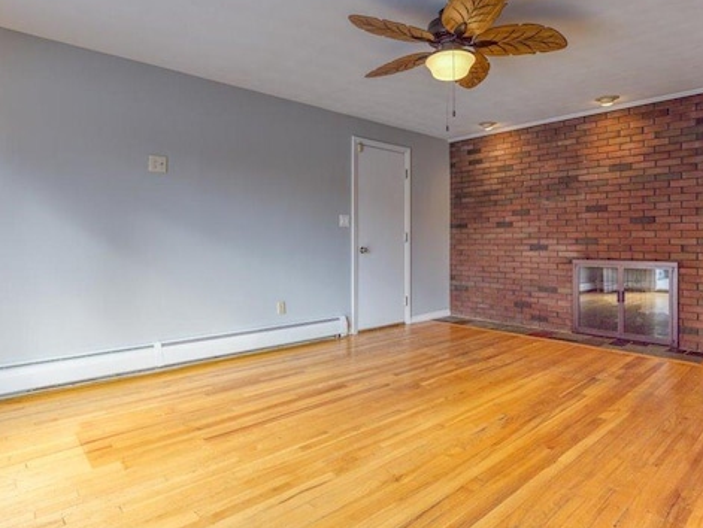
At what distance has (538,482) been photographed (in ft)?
6.19

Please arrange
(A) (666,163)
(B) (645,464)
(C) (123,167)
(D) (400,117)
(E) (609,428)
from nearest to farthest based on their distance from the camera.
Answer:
(B) (645,464), (E) (609,428), (C) (123,167), (A) (666,163), (D) (400,117)

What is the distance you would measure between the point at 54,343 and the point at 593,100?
4911 millimetres

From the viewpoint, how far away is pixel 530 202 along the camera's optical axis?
200 inches

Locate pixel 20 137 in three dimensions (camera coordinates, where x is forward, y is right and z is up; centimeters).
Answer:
(297, -216, 83)

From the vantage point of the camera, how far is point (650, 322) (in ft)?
13.9

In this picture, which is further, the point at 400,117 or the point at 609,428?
the point at 400,117

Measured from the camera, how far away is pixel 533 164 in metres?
5.02

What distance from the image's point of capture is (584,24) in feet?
8.60

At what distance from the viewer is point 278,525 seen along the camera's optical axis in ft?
5.45

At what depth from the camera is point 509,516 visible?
166 centimetres

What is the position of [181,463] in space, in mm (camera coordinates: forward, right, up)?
(2135, -781, -916)

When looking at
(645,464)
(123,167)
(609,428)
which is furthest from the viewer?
(123,167)

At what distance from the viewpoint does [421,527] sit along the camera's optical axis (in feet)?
5.33

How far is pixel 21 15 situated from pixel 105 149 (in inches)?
35.5

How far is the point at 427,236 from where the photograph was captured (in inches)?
223

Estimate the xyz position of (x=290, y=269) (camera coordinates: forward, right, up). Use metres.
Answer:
(4.33, -0.58, -0.04)

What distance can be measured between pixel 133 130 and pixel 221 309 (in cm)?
158

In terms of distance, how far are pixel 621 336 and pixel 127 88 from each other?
496 centimetres

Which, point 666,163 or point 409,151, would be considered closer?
point 666,163

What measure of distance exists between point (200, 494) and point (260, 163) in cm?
290

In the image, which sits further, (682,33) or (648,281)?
(648,281)

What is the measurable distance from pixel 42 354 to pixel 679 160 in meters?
5.37
